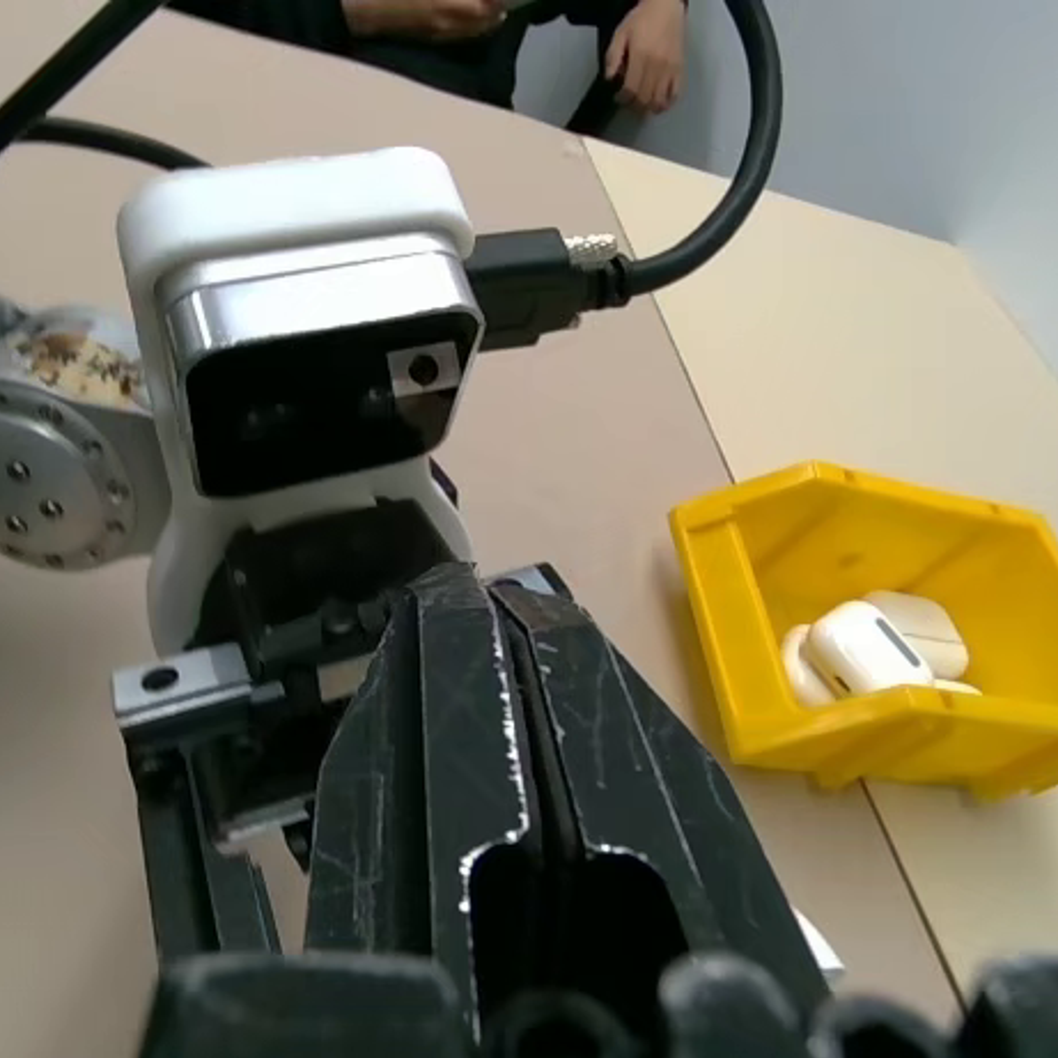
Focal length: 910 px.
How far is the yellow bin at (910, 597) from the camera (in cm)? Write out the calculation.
Physical span ~ 13.0 cm
Opposite edges: (879, 478), (959, 784)
Span in the image = sqrt((959 - 879)**2 + (784 - 478)**2) = 316 px
Distance = focal length * physical span / span in the image = 910 * 13.0 / 316 = 37.4 cm
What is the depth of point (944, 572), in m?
0.426
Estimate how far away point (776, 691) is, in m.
0.329
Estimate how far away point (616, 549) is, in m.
0.403
